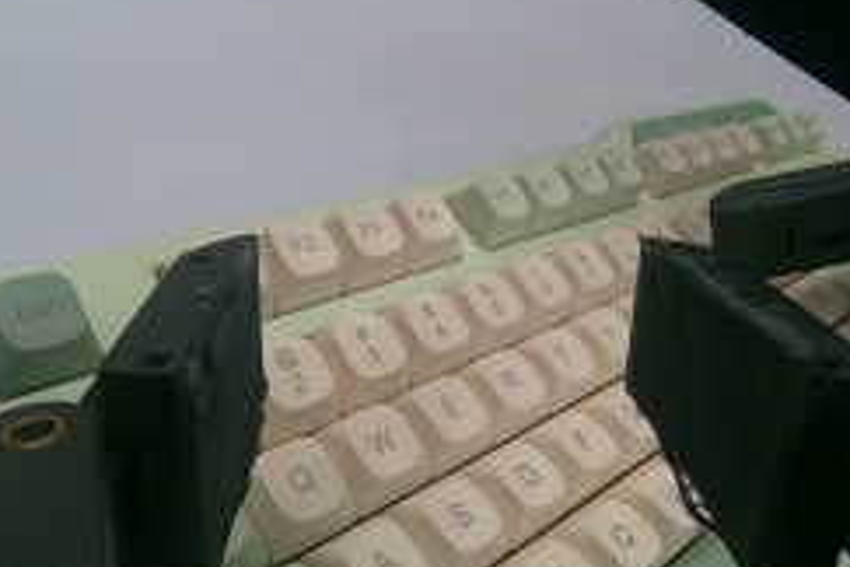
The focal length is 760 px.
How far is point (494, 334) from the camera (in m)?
0.17
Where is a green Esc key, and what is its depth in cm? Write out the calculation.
Pixel: (29, 330)
Edge pixels: (12, 283), (46, 386)
Size in the image = sqrt((46 - 12)^2 + (386 - 283)^2) = 108 px
True size: about 1.9 cm
Depth = focal length * true size / size in the image = 760 * 1.9 / 108 = 13.4 cm
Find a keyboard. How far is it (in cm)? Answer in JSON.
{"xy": [470, 561], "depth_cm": 13.2}
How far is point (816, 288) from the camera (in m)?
0.24
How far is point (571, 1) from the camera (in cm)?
46.8
